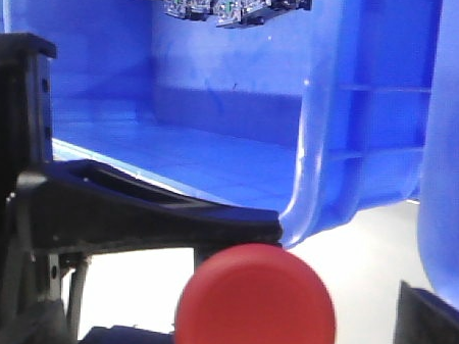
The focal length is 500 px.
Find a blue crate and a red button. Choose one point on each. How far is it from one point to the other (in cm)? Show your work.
Blue crate: at (263, 139), depth: about 44.7 cm
Red button: at (255, 321), depth: about 11.7 cm
Offset in the image plane: about 8.4 cm
Depth offset = 44.7 - 11.7 = 33.0 cm
Distance = sqrt(offset in the image plane^2 + depth offset^2) = sqrt(8.4^2 + 33.0^2) = 34.1 cm
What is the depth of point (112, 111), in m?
0.573
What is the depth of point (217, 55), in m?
0.490
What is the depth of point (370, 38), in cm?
19.4
